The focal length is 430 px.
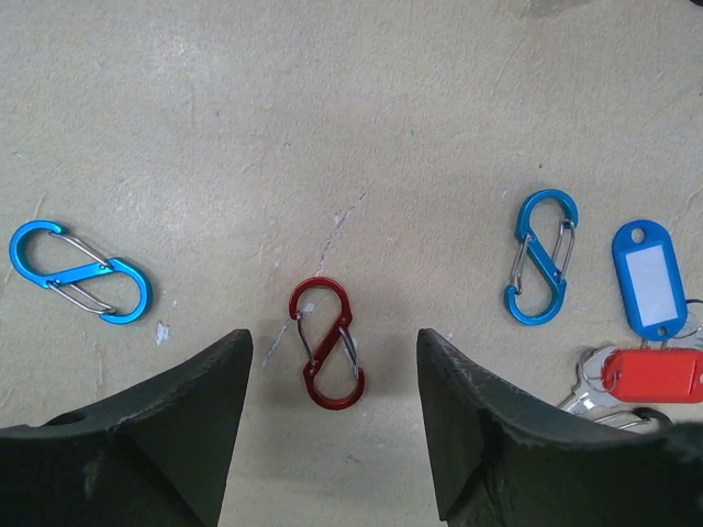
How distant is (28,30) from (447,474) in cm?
19.4

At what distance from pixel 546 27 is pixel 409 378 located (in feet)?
0.465

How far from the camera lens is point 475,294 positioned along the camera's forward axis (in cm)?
16.5

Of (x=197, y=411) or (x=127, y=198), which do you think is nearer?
(x=197, y=411)

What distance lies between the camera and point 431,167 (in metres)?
0.160

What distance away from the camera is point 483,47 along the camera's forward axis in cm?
15.6

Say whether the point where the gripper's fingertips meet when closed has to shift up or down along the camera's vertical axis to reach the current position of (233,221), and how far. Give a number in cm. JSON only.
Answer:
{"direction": "up", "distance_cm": 4.2}

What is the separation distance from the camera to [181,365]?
0.345ft

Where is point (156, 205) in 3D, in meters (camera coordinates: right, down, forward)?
(-0.073, -0.022, 0.155)

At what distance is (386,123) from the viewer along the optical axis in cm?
15.7

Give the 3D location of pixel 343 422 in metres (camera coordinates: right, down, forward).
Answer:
(-0.005, 0.061, 0.167)

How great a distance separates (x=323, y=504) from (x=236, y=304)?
88mm

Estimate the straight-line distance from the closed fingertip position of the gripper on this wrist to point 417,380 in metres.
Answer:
0.034

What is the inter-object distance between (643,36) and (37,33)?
219mm

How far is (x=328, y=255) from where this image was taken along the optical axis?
0.160m

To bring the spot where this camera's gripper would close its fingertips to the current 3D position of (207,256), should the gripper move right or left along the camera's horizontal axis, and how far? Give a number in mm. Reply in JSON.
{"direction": "left", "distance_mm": 47}

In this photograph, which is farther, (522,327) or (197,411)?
(522,327)

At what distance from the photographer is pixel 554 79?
0.159 m

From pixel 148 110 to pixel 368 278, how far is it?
10.0cm

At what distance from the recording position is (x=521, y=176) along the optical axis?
6.37 inches

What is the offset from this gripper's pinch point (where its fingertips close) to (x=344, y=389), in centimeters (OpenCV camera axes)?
(0.3, 2.2, 1.8)

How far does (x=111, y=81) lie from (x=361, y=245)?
0.107 meters

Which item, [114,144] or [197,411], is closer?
[197,411]

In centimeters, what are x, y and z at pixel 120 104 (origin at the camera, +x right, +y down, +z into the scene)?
(-8.5, -5.8, 15.1)

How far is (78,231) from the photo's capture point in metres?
0.154
